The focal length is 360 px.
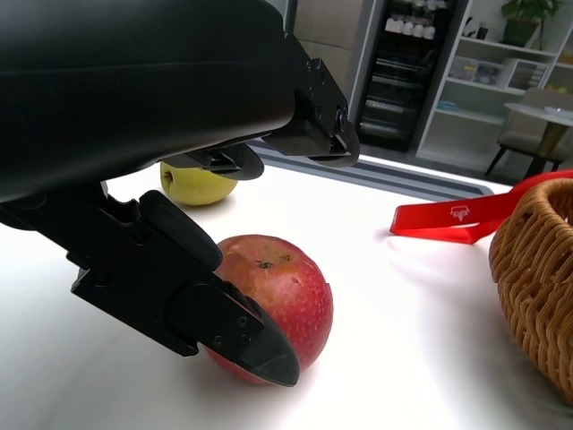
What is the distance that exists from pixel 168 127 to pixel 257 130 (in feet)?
0.08

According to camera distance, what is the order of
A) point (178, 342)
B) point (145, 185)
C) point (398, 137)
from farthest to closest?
1. point (398, 137)
2. point (145, 185)
3. point (178, 342)

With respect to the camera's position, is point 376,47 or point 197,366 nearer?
point 197,366

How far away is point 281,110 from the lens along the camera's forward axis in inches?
3.52

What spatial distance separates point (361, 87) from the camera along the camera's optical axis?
3477 millimetres

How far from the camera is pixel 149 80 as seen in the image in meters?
0.06

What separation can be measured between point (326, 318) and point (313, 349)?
0.047ft

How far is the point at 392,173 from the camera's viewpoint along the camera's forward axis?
1.549 feet

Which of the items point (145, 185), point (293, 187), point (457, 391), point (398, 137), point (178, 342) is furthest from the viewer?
point (398, 137)

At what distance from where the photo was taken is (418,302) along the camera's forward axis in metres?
0.23

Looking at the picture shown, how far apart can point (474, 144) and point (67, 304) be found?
4.01m

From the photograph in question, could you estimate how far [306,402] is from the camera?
0.16m

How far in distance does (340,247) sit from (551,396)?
0.15 meters

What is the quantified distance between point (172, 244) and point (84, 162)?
0.04 metres

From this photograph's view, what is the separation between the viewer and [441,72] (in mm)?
3358

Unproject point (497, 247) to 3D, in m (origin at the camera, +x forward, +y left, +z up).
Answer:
(0.200, -0.117, -0.019)

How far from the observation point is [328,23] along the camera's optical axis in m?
2.92

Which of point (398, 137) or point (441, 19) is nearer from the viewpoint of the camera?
point (441, 19)

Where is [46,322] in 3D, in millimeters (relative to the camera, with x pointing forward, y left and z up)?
(179, 125, -55)

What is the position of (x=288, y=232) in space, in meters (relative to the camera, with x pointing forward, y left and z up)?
(0.293, 0.002, -0.014)

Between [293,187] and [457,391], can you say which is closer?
[457,391]

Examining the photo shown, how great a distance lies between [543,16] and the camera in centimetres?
314.9

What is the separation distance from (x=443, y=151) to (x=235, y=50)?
396.0cm
